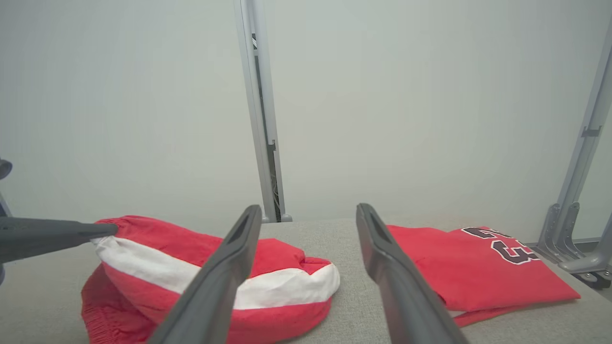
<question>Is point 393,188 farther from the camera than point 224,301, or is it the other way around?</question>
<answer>Point 393,188.</answer>
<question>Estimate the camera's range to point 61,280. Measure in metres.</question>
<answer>0.347 m.</answer>
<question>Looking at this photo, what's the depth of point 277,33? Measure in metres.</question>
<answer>0.635 m.</answer>
